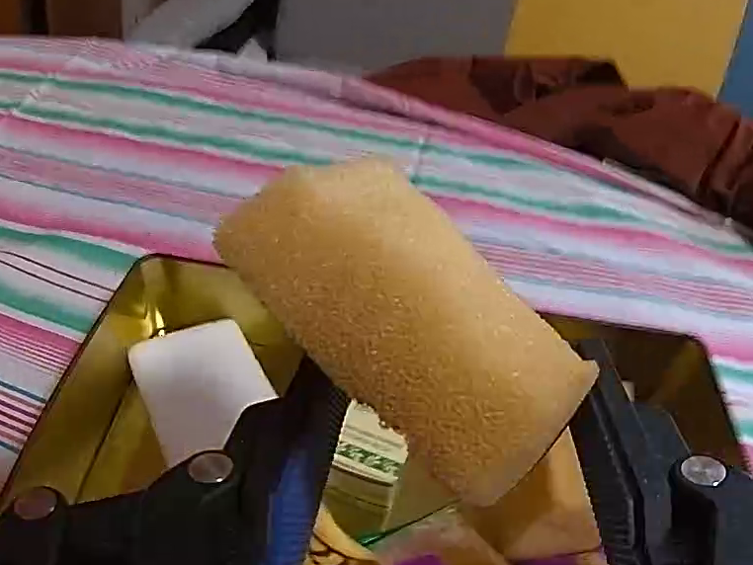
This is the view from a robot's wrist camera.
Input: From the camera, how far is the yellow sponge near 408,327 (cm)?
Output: I'd say 8.9 centimeters.
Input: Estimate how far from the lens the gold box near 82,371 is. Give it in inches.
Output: 8.1 inches from the camera.
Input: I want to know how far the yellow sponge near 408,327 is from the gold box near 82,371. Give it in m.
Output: 0.193 meters
